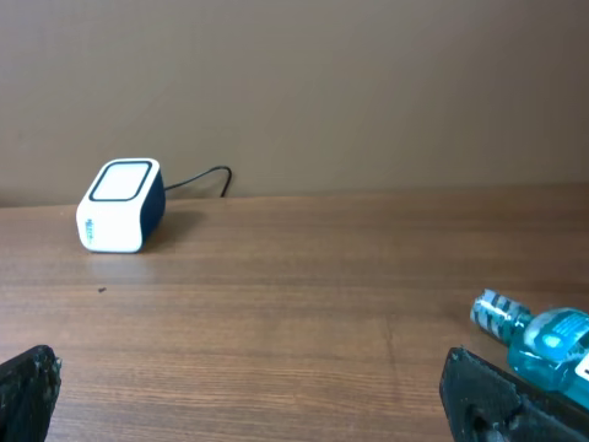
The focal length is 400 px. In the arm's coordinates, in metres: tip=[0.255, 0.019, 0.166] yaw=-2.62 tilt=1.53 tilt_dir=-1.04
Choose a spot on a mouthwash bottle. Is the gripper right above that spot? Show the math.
Mouthwash bottle: pixel (568, 356)
Going straight down, the gripper lands: below the image
Offset right in the image ≈ 0.196 m
Offset up in the image ≈ 0.122 m
Image right, in the arm's axes = (cos(yaw), sin(yaw)) = (cos(-2.62), sin(-2.62)) = (-0.867, -0.498)
Image up, in the arm's axes = (-sin(yaw), cos(yaw)) = (0.498, -0.867)
Move = offset right · image right + offset up · image up = 0.196 · (-0.867, -0.498) + 0.122 · (0.498, -0.867) = (-0.109, -0.203) m
Target = tip + move = (0.255, 0.019) + (-0.109, -0.203) = (0.146, -0.184) m
Length of the move = √((-0.109)² + (-0.203)²) = 0.230 m
Lined up (within 0.02 m)? 0.230 ≥ 0.02, so no
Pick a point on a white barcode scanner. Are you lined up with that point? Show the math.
White barcode scanner: pixel (124, 201)
Going straight down, the gripper lands: below the image
Offset right in the image ≈ -0.171 m
Offset up in the image ≈ 0.383 m
Image right, in the arm's axes = (cos(yaw), sin(yaw)) = (cos(-2.62), sin(-2.62)) = (-0.867, -0.498)
Image up, in the arm's axes = (-sin(yaw), cos(yaw)) = (0.498, -0.867)
Move = offset right · image right + offset up · image up = -0.171 · (-0.867, -0.498) + 0.383 · (0.498, -0.867) = (0.339, -0.247) m
Target = tip + move = (0.255, 0.019) + (0.339, -0.247) = (0.594, -0.228) m
Length of the move = √(0.339² + (-0.247)²) = 0.419 m
Lined up (within 0.02 m)? 0.419 ≥ 0.02, so no
